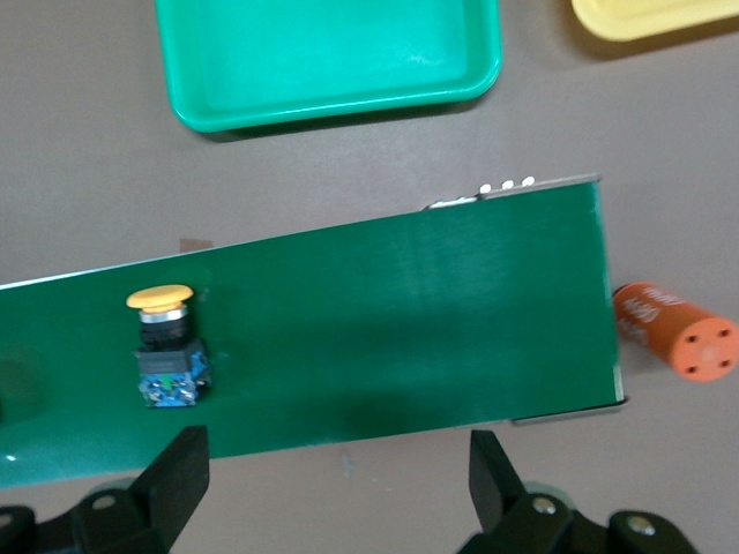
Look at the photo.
camera range to the spot at 425,85 = 34.1cm
the spot at 441,390 to the spot at 249,109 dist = 25.9cm
the spot at 280,203 range from camera = 36.7cm
